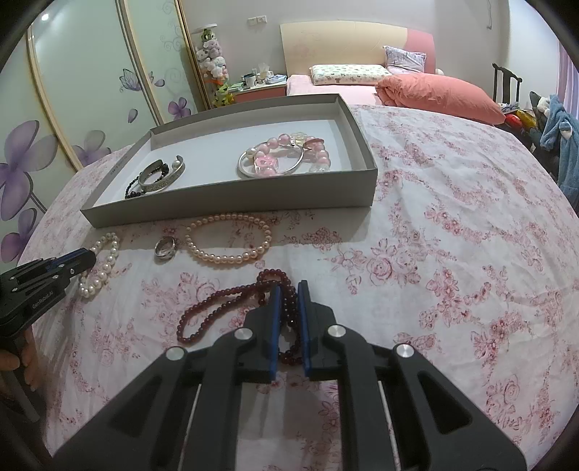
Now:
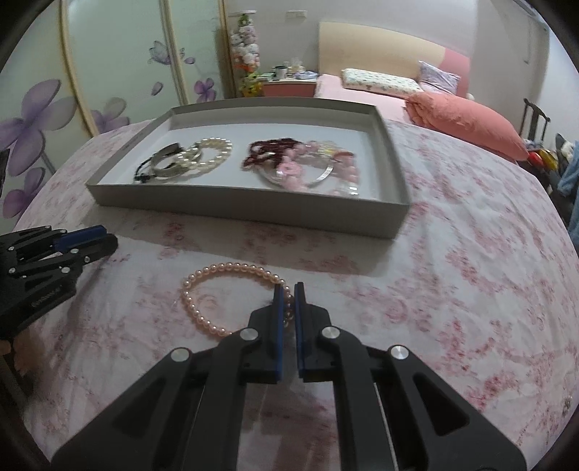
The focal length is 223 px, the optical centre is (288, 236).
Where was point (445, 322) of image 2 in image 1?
[434, 272]
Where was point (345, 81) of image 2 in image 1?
[314, 78]
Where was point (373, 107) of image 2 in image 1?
[338, 95]
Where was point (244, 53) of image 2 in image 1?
[212, 67]
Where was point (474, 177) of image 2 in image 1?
[445, 142]
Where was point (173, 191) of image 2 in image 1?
[163, 198]
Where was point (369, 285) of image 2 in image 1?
[352, 250]
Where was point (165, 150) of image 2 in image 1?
[150, 168]
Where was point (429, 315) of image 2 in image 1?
[416, 267]
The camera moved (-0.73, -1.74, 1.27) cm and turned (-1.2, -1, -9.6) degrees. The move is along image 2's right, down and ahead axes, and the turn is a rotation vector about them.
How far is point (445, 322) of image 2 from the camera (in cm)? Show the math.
Match in image 1: (434, 272)
Lens distortion: too large to triangulate
Estimated depth: about 10.6 cm
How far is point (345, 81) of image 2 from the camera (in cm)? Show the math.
Match in image 1: (314, 78)
Lens distortion: too large to triangulate
Estimated depth: about 134.1 cm
